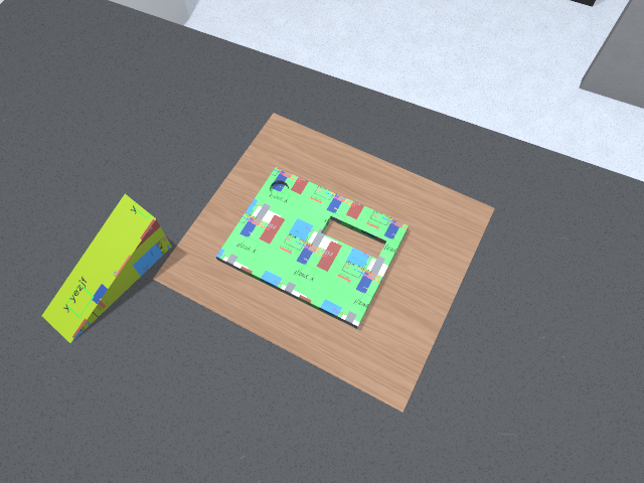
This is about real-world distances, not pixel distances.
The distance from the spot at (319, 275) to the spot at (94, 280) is 20.3 centimeters.
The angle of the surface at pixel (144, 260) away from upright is 0°.
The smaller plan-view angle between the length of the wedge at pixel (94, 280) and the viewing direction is 39°.
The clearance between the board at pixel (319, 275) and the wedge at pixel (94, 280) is 4.8 centimeters.
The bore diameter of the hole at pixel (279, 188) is 1.9 centimeters.
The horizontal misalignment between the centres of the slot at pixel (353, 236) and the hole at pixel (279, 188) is 9.1 centimeters.
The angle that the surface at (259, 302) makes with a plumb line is 90°.
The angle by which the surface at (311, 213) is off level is 0°.
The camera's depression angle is 64°.
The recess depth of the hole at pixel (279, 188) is 0.6 centimeters.
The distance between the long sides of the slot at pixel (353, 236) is 2.1 centimeters.
